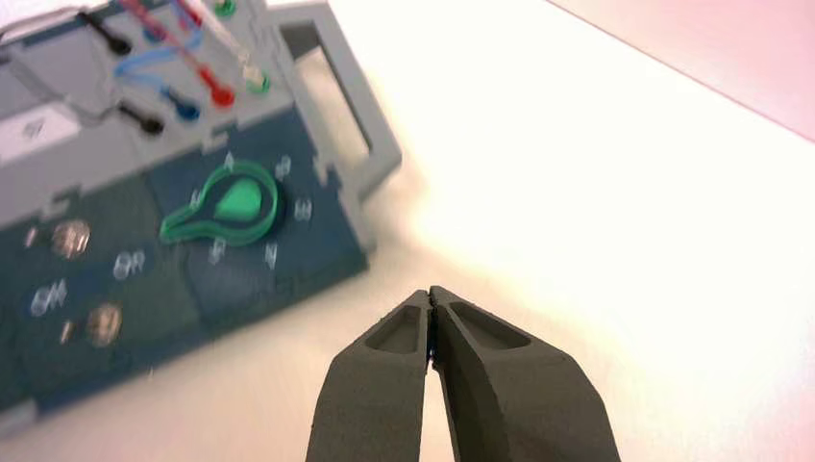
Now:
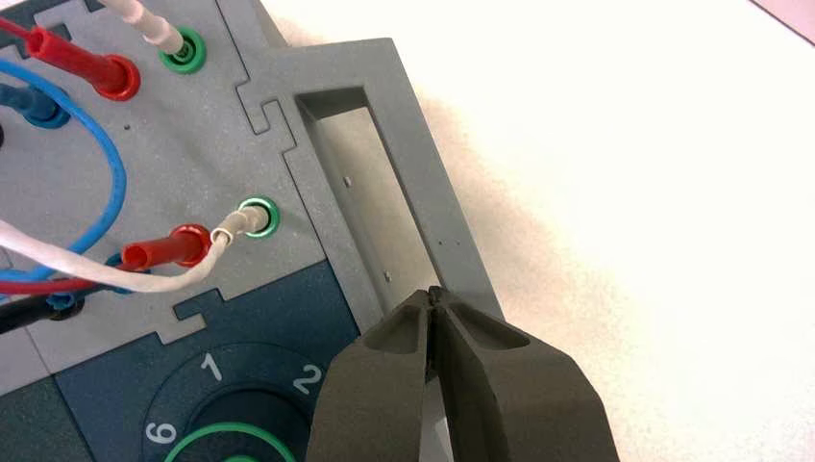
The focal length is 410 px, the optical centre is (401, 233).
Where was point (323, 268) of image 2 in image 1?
[294, 111]
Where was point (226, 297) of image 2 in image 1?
[240, 126]
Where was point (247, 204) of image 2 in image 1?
[254, 82]
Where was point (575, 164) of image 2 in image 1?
[457, 108]
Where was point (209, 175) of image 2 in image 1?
[236, 70]
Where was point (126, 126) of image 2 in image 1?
[196, 50]
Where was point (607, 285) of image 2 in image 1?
[487, 183]
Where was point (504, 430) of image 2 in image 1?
on the gripper
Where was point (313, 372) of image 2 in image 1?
[286, 165]
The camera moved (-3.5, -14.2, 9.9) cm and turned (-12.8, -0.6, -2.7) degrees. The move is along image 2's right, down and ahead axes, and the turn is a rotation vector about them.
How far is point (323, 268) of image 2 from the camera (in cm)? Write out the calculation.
In image 1: (294, 111)
Lens distortion: small
Corrected for the turn = (294, 111) rotated by (12.8, 0.6, 2.7) degrees = (297, -3)
Disparity in y = -3 - 268 = -271 px
Pixels from centre = -3 - 233 = -236 px
Depth = (focal length * move down - pixels from centre * move ahead) / disparity = (410 * (-14.2) - (-236) * 9.9) / (-271) = (-5822 - (-2336.4)) / (-271) = -3485.6 / (-271) = 12.9 cm
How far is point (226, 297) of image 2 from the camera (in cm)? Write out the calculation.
In image 1: (240, 126)
Lens distortion: small
Corrected for the turn = (240, 126) rotated by (12.8, 0.6, 2.7) degrees = (238, 13)
Disparity in y = 13 - 297 = -284 px
Pixels from centre = 13 - 233 = -220 px
Depth = (focal length * move down - pixels from centre * move ahead) / disparity = (410 * (-14.2) - (-220) * 9.9) / (-284) = (-5822 - (-2178)) / (-284) = -3644 / (-284) = 12.8 cm
